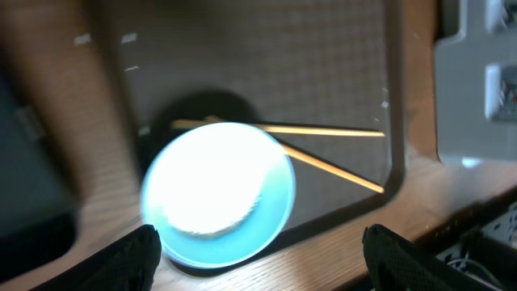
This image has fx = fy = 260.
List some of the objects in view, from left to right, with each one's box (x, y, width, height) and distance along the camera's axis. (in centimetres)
black plastic object: [0, 65, 76, 217], 20.6 cm
black tray: [86, 0, 320, 276], 27.9 cm
light blue bowl: [141, 141, 155, 127], 24.8 cm
wooden chopstick: [171, 116, 213, 77], 23.4 cm
gray plastic crate: [435, 0, 82, 163], 29.6 cm

